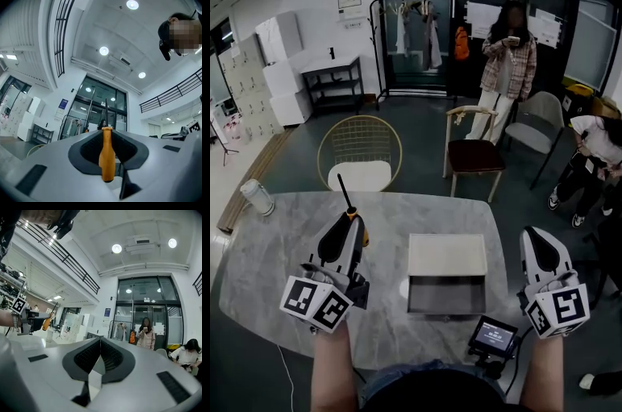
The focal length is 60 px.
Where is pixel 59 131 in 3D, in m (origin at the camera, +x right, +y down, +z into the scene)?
(-1.629, 1.171, 1.925)

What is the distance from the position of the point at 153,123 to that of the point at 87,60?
26.003 feet

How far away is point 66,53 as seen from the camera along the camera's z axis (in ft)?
7.724

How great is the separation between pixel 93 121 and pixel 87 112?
558 mm

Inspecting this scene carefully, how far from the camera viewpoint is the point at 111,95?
4.107m

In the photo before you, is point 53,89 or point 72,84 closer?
point 53,89

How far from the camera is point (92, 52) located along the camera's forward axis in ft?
11.422

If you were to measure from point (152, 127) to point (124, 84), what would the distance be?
15.380ft

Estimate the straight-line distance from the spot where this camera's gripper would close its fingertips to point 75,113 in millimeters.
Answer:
2945

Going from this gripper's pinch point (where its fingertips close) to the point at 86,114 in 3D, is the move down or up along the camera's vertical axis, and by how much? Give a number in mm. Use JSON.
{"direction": "down", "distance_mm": 602}

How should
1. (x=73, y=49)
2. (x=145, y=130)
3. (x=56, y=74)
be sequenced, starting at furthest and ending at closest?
(x=145, y=130) > (x=73, y=49) > (x=56, y=74)

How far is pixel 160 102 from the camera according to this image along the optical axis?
2.685 metres

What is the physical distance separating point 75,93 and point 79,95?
0.293 meters

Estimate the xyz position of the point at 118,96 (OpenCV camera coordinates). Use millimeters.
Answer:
(1326, -347, 4358)

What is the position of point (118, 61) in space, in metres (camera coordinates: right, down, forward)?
(1.028, -2.488, 3.200)

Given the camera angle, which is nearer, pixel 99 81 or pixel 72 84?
pixel 72 84

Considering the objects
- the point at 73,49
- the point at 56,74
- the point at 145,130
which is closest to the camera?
the point at 56,74

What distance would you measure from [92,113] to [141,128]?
3528 millimetres

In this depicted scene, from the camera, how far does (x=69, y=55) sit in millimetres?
2755

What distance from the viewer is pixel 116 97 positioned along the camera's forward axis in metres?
4.103

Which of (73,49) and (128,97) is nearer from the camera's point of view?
(73,49)

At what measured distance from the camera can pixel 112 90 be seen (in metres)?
4.347

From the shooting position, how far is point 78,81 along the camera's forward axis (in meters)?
3.168

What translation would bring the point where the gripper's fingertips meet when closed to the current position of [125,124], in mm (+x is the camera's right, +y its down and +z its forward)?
(1526, 1473, 3370)

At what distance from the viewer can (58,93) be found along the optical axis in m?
2.475

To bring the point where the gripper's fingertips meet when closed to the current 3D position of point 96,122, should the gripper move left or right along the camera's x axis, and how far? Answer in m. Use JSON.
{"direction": "left", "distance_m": 0.236}

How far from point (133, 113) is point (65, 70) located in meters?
5.206
